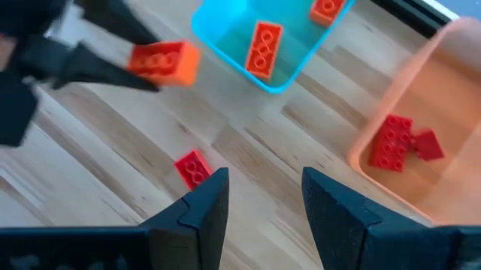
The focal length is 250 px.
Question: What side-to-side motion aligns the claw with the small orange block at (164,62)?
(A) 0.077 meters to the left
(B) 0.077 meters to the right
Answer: A

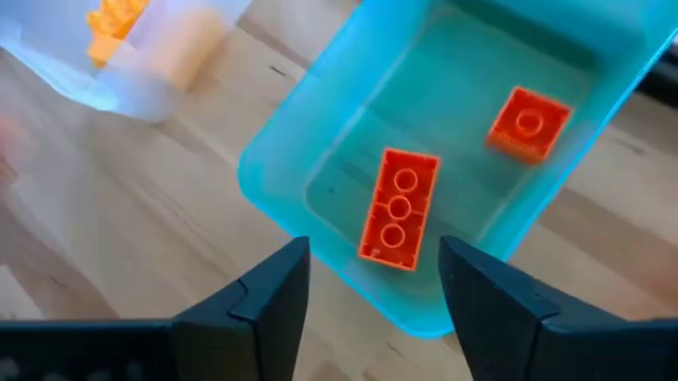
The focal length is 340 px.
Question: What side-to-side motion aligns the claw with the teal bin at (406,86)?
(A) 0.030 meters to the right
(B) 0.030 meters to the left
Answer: A

